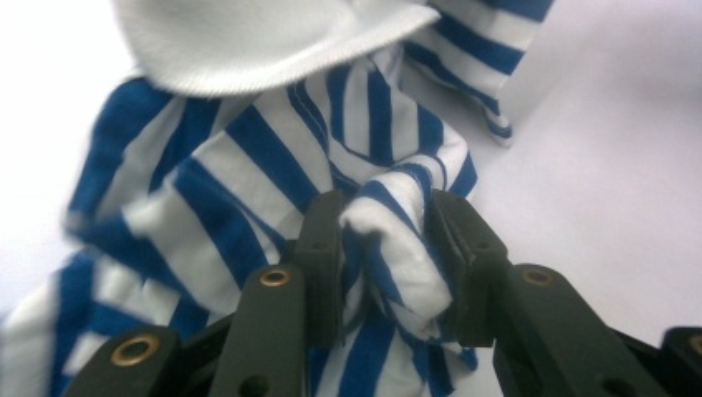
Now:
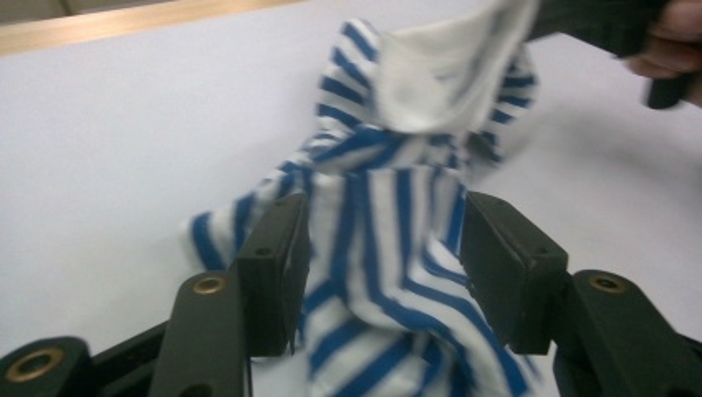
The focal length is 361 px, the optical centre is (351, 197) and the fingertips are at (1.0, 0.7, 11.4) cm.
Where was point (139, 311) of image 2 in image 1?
out of view
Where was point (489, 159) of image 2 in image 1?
[490, 133]
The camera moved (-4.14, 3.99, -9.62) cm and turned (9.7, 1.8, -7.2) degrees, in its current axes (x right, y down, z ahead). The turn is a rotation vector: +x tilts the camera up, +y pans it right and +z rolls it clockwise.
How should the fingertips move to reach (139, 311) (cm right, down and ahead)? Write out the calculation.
Match in image 1: out of view, so can't triangulate
Estimated depth ≈ 16.3 cm
Right of the camera = (x - centre x) × depth / focal length = (139 - 351) × 16.3 / 361 = -9.6 cm
Down from the camera = (y - centre y) × depth / focal length = (311 - 197) × 16.3 / 361 = 5.1 cm
From the fingertips = (right, down, depth) - fingertips = (-9.6, 5.1, 16.3) - (1.0, 0.7, 11.4) = (-10.6, 4.4, 4.9) cm
Between the fingers? no
